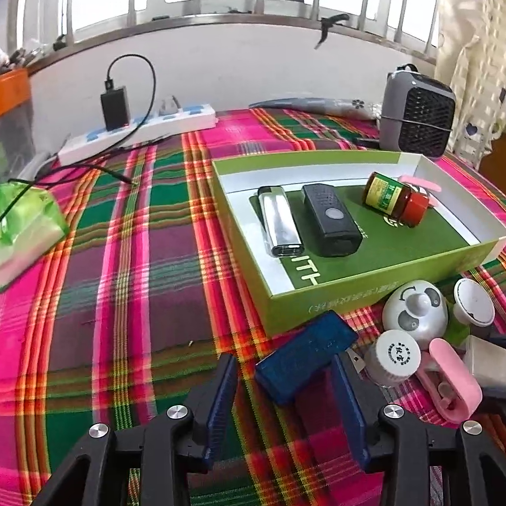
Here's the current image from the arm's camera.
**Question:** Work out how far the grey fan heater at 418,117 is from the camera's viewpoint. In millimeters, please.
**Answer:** Approximately 269 millimeters

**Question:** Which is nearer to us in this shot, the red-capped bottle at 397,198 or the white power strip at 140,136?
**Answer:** The red-capped bottle

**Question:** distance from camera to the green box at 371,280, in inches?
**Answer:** Approximately 5.3 inches

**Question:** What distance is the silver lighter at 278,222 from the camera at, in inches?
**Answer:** Approximately 7.4 inches

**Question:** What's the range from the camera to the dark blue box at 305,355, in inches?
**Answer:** Approximately 4.9 inches

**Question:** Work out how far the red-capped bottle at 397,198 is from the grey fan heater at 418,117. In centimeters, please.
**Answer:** Approximately 18.2 centimeters

